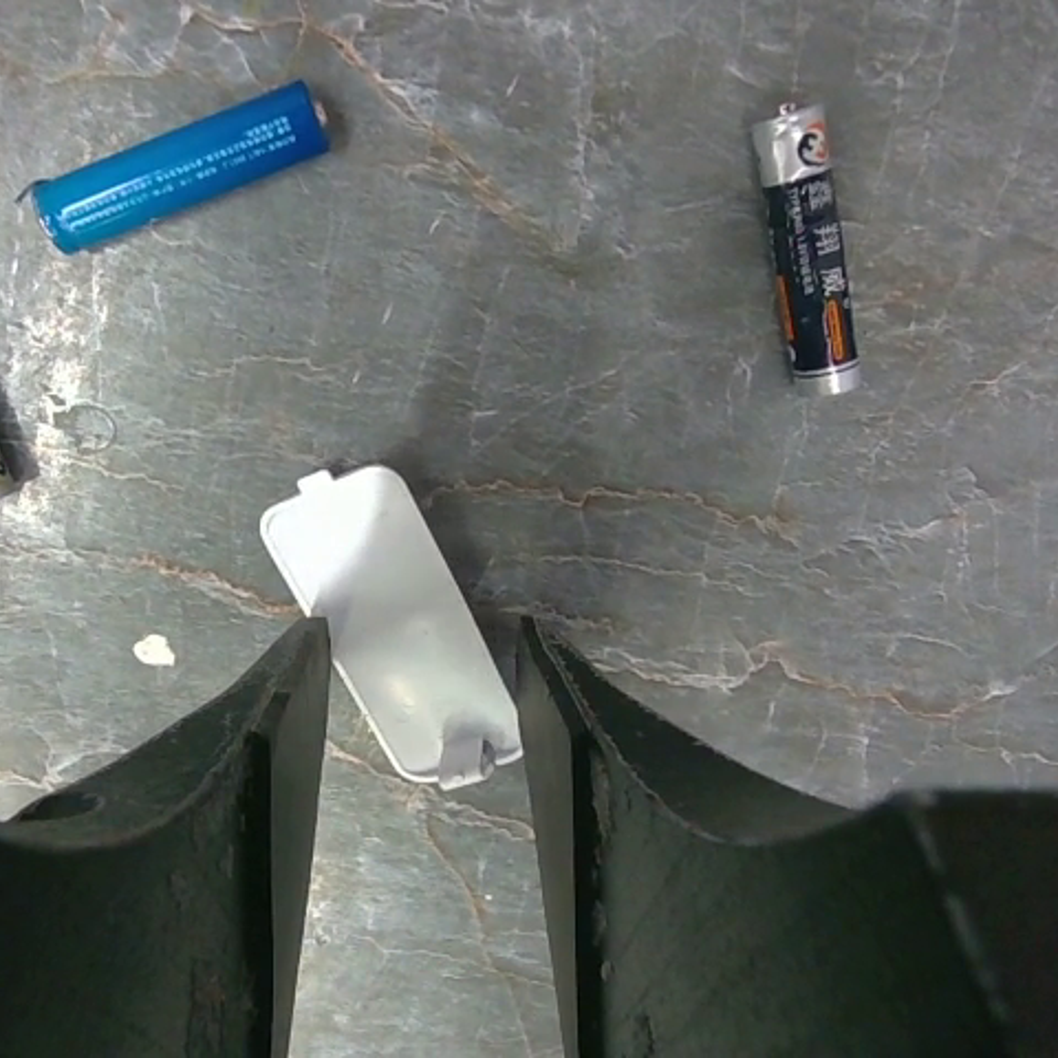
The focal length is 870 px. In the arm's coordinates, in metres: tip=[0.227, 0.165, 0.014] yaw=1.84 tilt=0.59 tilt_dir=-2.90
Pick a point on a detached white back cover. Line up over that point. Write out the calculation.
Detached white back cover: at (355, 552)
Going straight down, the gripper lands at: (419, 635)
Offset right in the image ≈ -0.010 m
Offset up in the image ≈ 0.015 m
Image right, in the arm's axes = (cos(yaw), sin(yaw)) = (cos(1.84), sin(1.84)) = (-0.266, 0.964)
Image up, in the arm's axes = (-sin(yaw), cos(yaw)) = (-0.964, -0.266)
Move = offset right × image right + offset up × image up = -0.010 × (-0.266, 0.964) + 0.015 × (-0.964, -0.266) = (-0.012, -0.014) m
Goal = tip + move = (0.227, 0.165) + (-0.012, -0.014) = (0.215, 0.151) m
Distance to move = √((-0.012)² + (-0.014)²) = 0.018 m
Lined up before the move (within 0.02 m)? 0.018 < 0.02, so yes
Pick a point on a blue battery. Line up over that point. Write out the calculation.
Blue battery: at (243, 144)
Going straight down, the gripper lands at: (419, 635)
Offset right in the image ≈ -0.023 m
Offset up in the image ≈ 0.078 m
Image right, in the arm's axes = (cos(yaw), sin(yaw)) = (cos(1.84), sin(1.84)) = (-0.266, 0.964)
Image up, in the arm's axes = (-sin(yaw), cos(yaw)) = (-0.964, -0.266)
Move = offset right × image right + offset up × image up = -0.023 × (-0.266, 0.964) + 0.078 × (-0.964, -0.266) = (-0.069, -0.043) m
Goal = tip + move = (0.227, 0.165) + (-0.069, -0.043) = (0.158, 0.122) m
Distance to move = √((-0.069)² + (-0.043)²) = 0.081 m
Lined up before the move (within 0.02 m)? 0.081 ≥ 0.02, so no
